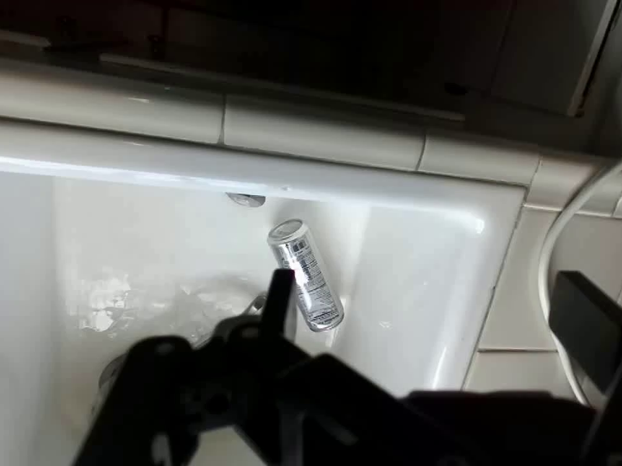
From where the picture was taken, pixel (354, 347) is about 0.685 m away.
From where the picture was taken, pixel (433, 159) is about 0.370 m away.
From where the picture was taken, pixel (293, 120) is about 0.335 m away.
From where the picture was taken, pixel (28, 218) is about 0.479 m away.
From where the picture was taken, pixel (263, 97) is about 0.342 m away.
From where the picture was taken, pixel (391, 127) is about 0.358 m away.
